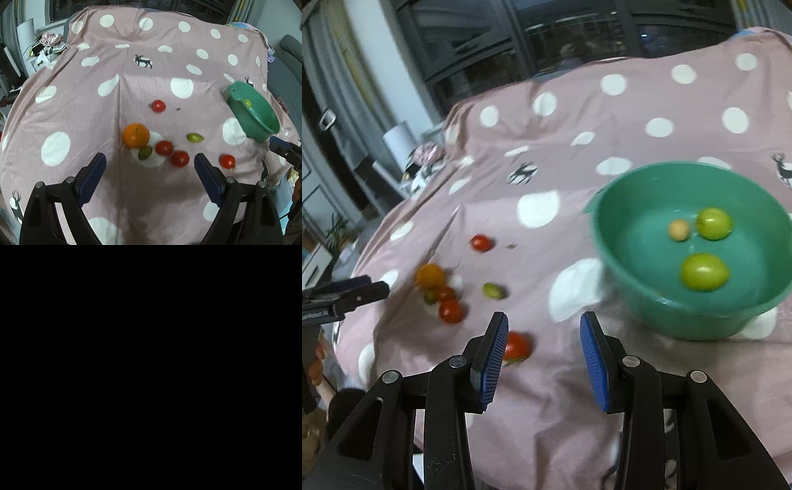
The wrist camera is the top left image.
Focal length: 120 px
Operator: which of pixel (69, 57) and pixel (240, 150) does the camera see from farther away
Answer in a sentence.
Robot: My answer is pixel (69, 57).
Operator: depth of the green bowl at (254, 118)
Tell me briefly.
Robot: Somewhere near 20.7 centimetres.
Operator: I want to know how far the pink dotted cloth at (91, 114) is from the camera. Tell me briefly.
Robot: Maybe 23.0 centimetres.
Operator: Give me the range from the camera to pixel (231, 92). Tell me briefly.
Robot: Estimated at 25.3 centimetres.
